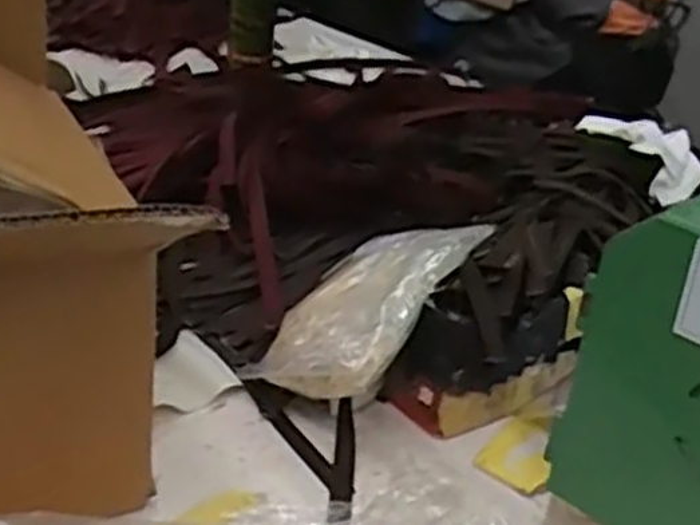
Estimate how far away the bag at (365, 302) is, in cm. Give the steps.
Endpoints: (238, 375), (494, 228)
Actual size ≈ 23.1 cm
Size in the image = √((494 − 238)² + (375 − 228)²) = 295 px
Focal length ≈ 970 px
Distance from the camera = focal length × actual size / size in the image = 970 × 23.1 / 295 = 76.0 cm
